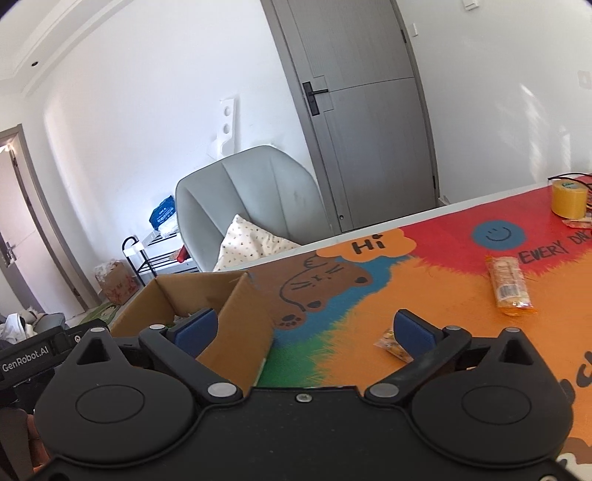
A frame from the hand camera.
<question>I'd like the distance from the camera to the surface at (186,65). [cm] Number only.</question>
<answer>145.2</answer>
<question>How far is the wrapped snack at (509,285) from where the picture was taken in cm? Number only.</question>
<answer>23.7</answer>
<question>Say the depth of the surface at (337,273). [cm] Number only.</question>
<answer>40.5</answer>
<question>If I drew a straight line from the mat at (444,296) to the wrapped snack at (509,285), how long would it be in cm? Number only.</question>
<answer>8.3</answer>
